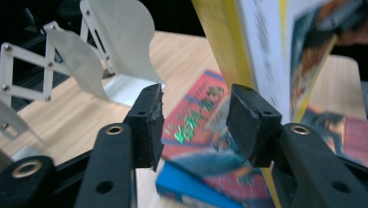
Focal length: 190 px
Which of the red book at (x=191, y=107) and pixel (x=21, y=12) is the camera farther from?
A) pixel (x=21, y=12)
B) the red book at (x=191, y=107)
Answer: A) pixel (x=21, y=12)
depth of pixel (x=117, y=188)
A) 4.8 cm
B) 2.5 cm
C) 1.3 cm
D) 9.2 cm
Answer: A) 4.8 cm
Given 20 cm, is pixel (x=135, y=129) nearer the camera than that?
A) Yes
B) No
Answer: A) Yes
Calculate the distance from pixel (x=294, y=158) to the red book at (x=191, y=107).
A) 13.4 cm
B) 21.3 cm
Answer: B) 21.3 cm
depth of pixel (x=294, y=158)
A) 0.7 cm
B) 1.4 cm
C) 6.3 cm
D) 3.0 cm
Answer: C) 6.3 cm
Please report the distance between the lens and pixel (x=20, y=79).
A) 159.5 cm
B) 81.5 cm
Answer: A) 159.5 cm
